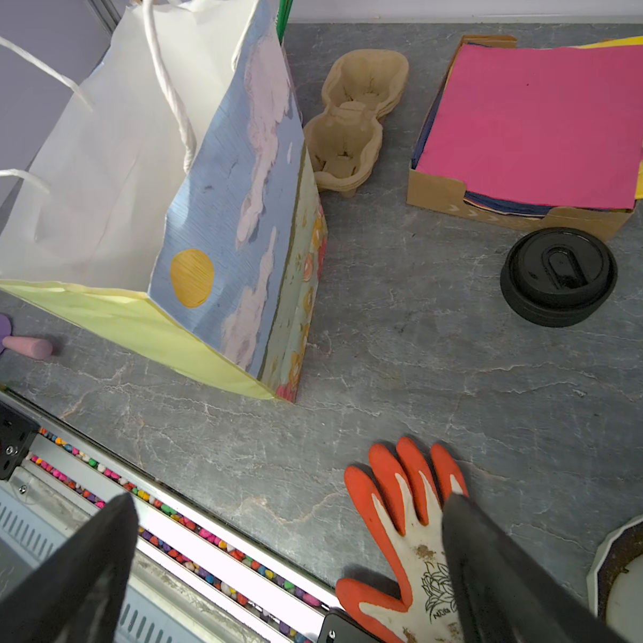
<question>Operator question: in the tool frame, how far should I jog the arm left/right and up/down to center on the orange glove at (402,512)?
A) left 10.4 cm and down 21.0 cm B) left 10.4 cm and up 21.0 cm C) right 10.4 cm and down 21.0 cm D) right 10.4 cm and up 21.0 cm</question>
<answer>C</answer>
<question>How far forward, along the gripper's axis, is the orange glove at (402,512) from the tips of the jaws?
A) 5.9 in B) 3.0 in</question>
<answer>A</answer>
